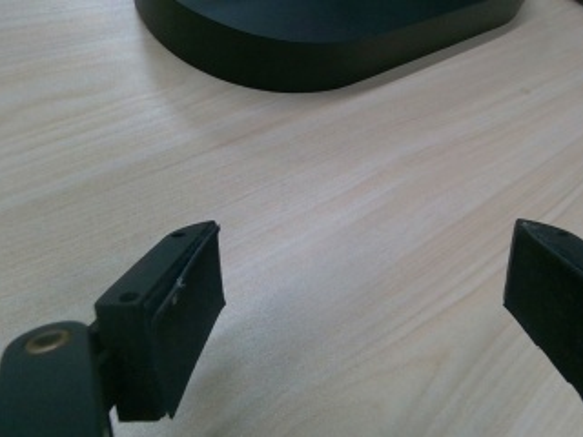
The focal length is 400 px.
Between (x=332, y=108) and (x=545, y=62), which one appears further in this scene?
(x=545, y=62)

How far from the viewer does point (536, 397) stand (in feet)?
0.448

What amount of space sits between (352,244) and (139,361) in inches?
4.15

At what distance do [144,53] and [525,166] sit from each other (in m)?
0.199

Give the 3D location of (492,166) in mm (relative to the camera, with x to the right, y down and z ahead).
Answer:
(103, -27, 193)

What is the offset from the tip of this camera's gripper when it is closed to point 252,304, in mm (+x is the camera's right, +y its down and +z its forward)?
(-33, 23, 29)

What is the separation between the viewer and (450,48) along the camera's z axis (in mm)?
240

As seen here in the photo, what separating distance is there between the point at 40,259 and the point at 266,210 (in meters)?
0.079

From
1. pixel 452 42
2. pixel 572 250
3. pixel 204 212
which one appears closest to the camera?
pixel 572 250

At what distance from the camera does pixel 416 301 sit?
0.150m

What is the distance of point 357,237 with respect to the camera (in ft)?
0.527

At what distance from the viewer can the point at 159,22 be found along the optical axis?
0.622ft

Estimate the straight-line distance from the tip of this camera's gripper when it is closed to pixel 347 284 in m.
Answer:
0.041

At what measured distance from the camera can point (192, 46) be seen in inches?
7.29

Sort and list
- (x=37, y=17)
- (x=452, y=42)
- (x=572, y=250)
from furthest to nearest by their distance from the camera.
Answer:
(x=452, y=42) → (x=37, y=17) → (x=572, y=250)

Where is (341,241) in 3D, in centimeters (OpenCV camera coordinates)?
(2.0, 0.9, 15.9)

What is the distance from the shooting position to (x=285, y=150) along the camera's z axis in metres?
0.178

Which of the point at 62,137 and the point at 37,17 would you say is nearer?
the point at 62,137

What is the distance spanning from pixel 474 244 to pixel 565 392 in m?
0.065

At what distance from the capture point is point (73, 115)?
6.71 inches

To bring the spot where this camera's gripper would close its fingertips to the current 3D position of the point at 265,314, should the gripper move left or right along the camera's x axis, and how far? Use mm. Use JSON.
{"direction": "left", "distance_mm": 29}

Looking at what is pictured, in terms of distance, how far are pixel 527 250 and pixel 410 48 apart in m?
0.165

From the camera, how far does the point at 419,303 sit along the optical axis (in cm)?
15.0

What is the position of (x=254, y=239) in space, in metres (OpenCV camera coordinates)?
(-0.014, 0.008, 0.154)

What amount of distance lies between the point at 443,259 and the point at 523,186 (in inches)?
2.72

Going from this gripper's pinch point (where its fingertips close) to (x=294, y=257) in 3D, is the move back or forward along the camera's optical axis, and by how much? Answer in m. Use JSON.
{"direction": "forward", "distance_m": 0.040}

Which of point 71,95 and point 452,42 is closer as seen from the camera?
point 71,95
